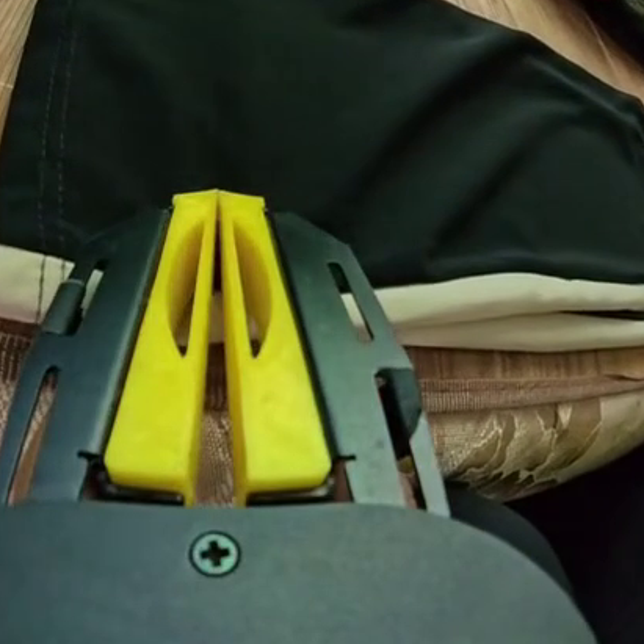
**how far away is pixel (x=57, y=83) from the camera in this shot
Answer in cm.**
14.7 centimetres

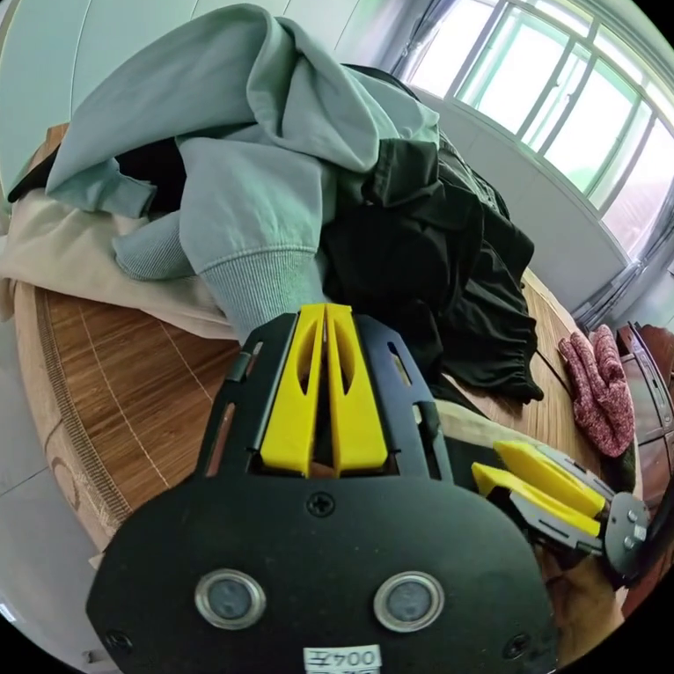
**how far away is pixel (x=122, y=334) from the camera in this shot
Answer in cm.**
18.7 centimetres

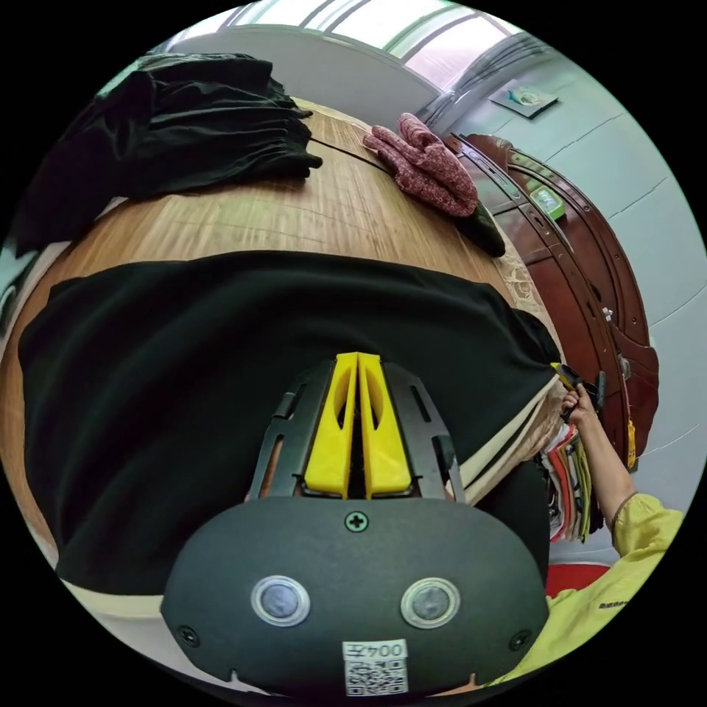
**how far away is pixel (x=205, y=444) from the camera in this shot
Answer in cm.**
10.9 centimetres

